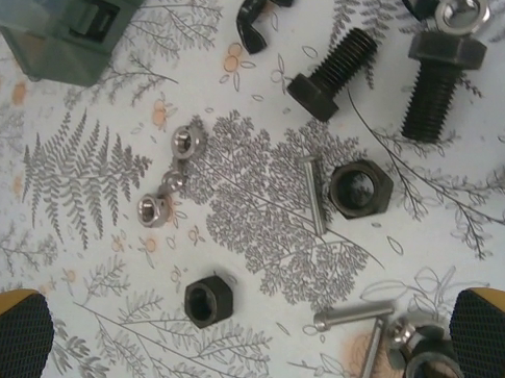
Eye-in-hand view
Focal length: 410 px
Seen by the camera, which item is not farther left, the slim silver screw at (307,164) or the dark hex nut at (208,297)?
the slim silver screw
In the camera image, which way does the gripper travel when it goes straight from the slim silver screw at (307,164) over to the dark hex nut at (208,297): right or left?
left
